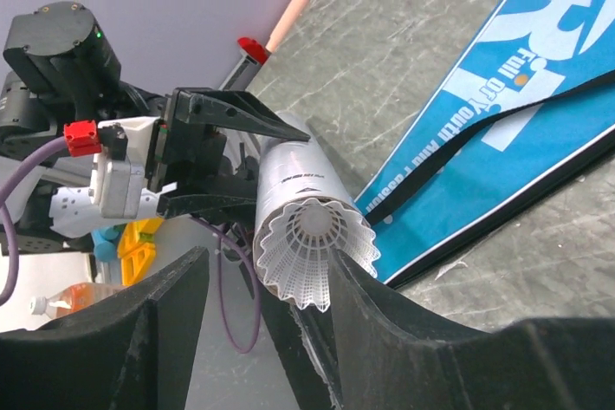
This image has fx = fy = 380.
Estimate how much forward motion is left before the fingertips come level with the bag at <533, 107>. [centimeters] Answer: about 21.5 centimeters
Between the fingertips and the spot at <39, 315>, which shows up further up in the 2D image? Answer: the fingertips
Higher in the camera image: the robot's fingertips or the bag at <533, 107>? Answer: the bag at <533, 107>
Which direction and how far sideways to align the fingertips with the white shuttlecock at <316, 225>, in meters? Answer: right: 0.026 meters
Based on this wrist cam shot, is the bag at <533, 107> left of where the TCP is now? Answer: no
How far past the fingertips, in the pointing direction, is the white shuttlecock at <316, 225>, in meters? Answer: about 0.048 meters
